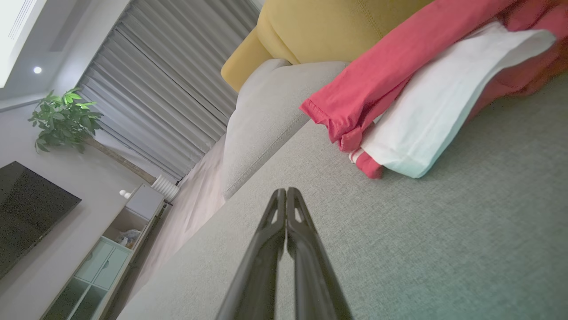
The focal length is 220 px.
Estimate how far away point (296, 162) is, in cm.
31.6
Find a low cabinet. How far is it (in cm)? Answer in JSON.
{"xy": [111, 254], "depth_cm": 197.9}
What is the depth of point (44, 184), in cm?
214.9
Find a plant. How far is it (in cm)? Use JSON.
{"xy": [62, 119], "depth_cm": 247.9}
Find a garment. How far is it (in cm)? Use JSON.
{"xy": [426, 88], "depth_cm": 16.4}
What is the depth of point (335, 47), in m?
0.68
